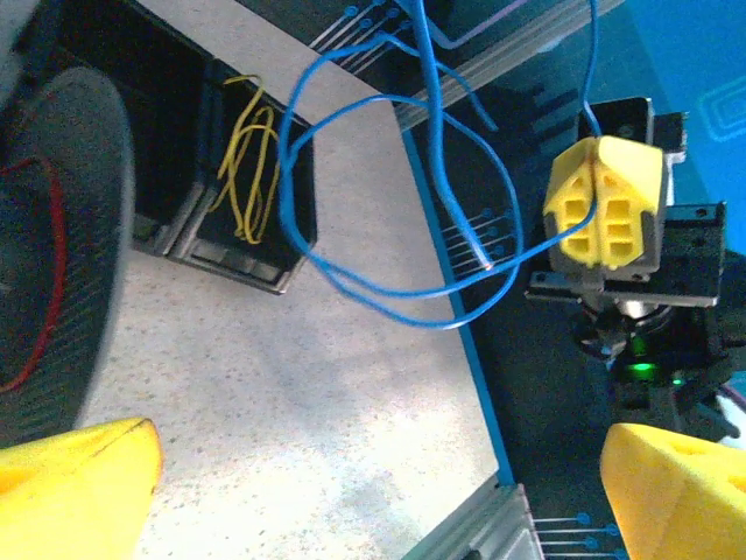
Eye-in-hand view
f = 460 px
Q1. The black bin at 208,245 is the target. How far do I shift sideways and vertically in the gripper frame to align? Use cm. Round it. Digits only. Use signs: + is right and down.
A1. [-14, 7]

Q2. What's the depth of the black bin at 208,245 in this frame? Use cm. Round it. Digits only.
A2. 37

